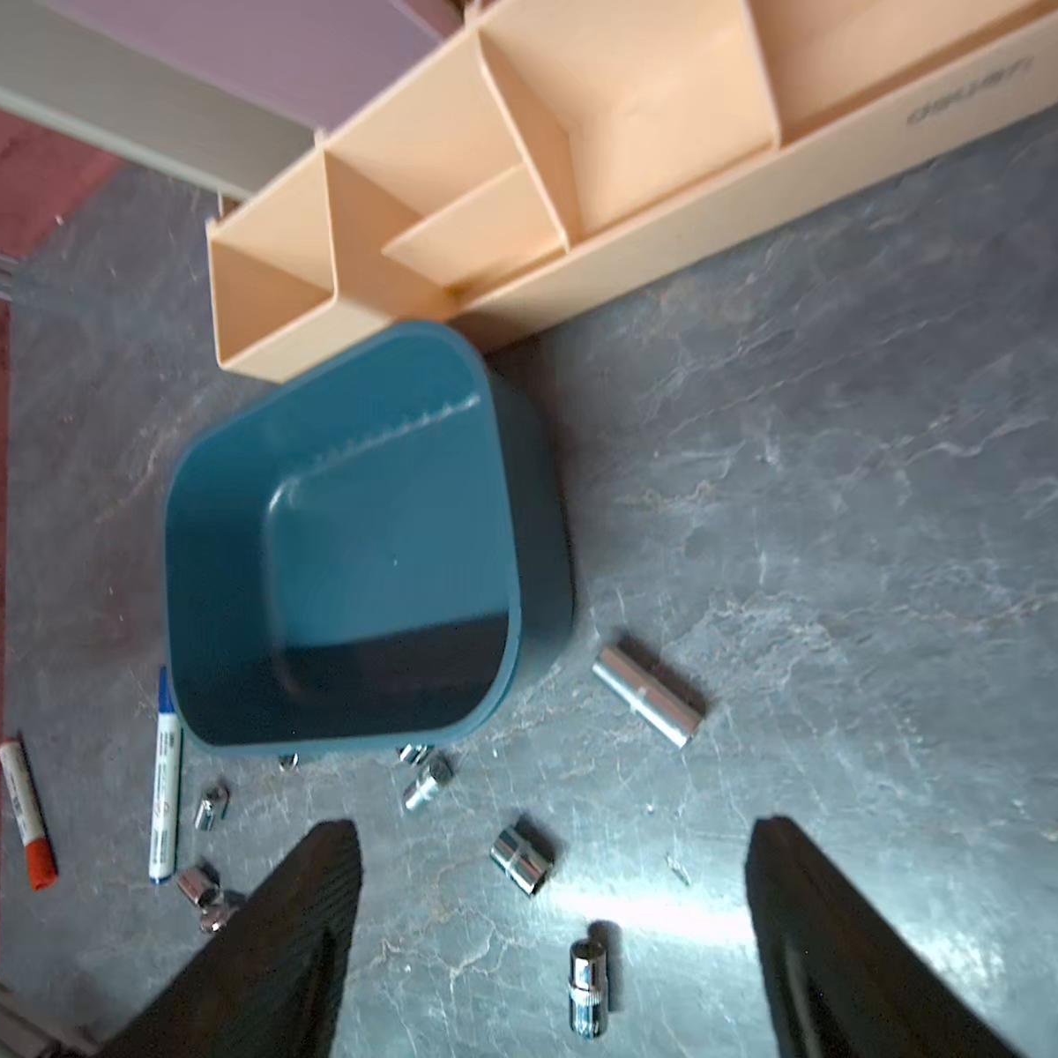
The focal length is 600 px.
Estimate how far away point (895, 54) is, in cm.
21.4
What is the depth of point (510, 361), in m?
0.304
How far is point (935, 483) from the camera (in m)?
0.208
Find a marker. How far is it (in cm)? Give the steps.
Position in the image: (40, 857)
Endpoints: (9, 739), (46, 888)
Span in pixels = sqrt((46 - 9)^2 + (888 - 739)^2) = 154 px
Actual span: about 14.2 cm
Depth = focal length * actual span / span in pixels = 600 * 14.2 / 154 = 55.3 cm
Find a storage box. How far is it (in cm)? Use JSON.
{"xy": [604, 137], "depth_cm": 24.4}
